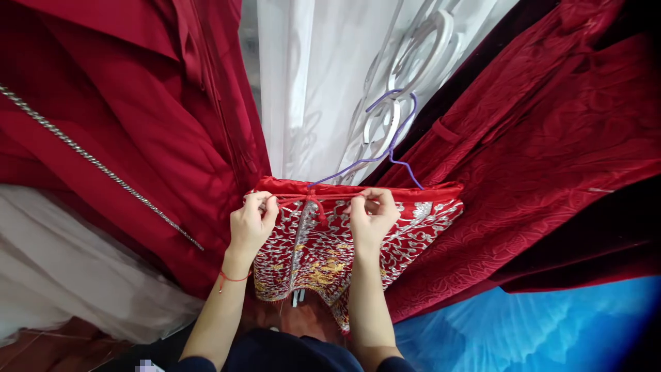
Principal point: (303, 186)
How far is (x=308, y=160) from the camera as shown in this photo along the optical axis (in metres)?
0.687

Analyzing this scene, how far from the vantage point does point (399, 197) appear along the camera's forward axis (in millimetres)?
276

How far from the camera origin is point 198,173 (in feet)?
1.026

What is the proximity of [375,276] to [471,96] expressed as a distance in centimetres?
47.1

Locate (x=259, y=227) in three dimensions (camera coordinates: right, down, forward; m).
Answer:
(-0.062, 0.077, 0.228)

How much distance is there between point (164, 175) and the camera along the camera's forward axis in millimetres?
283

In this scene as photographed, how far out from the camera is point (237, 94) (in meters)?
0.320

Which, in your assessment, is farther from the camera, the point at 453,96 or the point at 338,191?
the point at 453,96

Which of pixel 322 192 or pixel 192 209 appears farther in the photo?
pixel 192 209

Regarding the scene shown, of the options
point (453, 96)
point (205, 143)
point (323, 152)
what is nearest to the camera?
point (205, 143)

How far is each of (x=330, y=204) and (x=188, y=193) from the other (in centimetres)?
28.8

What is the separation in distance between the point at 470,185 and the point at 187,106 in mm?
544

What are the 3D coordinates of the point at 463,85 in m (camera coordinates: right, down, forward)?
(0.335, -0.280, 0.341)

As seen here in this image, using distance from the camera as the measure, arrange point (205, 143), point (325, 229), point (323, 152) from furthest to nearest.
point (323, 152)
point (325, 229)
point (205, 143)

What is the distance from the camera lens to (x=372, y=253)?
233 millimetres

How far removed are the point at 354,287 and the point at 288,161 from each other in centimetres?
49.9

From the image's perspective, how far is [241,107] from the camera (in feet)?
1.109

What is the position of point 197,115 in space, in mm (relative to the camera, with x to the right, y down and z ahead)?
(-192, -169, 293)

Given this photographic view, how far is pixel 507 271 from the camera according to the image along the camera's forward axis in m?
0.303

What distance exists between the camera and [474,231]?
0.300m

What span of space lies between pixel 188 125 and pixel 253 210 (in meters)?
0.195

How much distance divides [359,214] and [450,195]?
190mm
